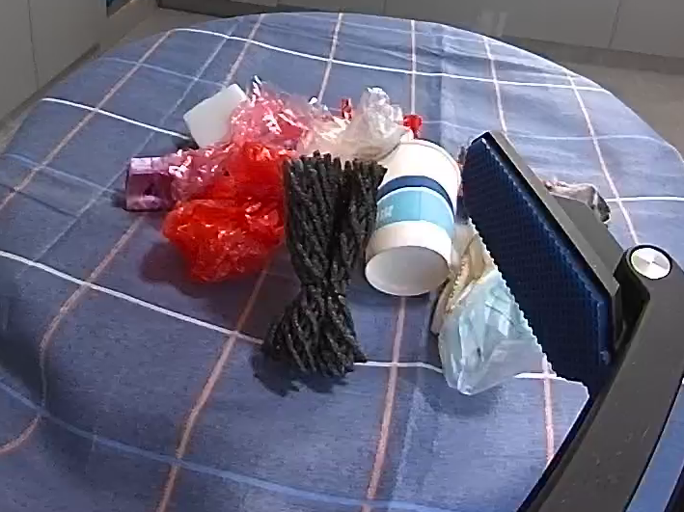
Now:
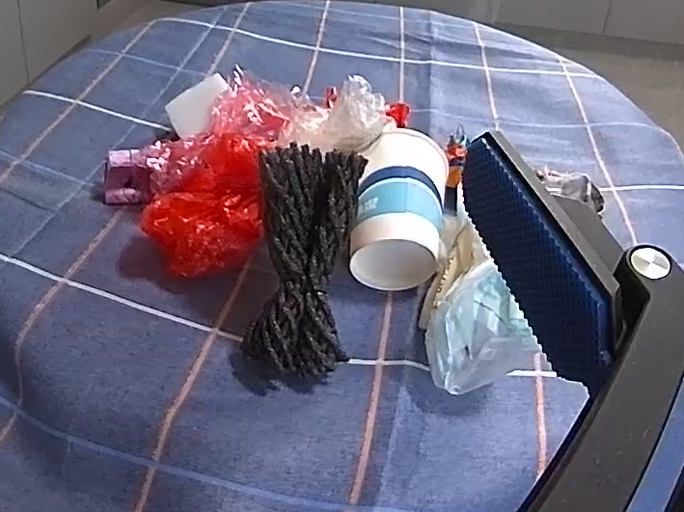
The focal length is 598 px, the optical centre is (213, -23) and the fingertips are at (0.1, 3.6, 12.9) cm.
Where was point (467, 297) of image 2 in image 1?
[480, 302]
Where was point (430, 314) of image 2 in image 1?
[443, 318]
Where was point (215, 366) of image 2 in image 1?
[236, 368]
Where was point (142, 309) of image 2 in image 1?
[164, 313]
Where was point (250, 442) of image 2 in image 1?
[271, 440]
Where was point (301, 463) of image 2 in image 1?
[321, 460]
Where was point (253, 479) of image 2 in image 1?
[274, 476]
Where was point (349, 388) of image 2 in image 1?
[366, 388]
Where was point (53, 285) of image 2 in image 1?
[77, 289]
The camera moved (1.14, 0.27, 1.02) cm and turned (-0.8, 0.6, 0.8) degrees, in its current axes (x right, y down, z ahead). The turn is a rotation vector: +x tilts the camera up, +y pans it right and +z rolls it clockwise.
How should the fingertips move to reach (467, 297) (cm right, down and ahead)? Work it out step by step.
Match in image 1: (480, 302)
Lens distortion: too large to triangulate
Estimated depth ≈ 23.2 cm
Right of the camera ≈ 11.9 cm
Down from the camera ≈ 15.1 cm
From the fingertips = (right, down, depth) − fingertips = (11.9, 15.1, 23.2) − (0.1, 3.6, 12.9) = (11.8, 11.5, 10.3) cm
Between the fingers? no
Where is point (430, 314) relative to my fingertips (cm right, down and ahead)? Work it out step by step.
Match in image 1: (443, 318)
Lens distortion: too large to triangulate
Estimated depth ≈ 26.8 cm
Right of the camera ≈ 11.7 cm
Down from the camera ≈ 18.2 cm
From the fingertips = (right, down, depth) − fingertips = (11.7, 18.2, 26.8) − (0.1, 3.6, 12.9) = (11.6, 14.6, 13.9) cm
Between the fingers? no
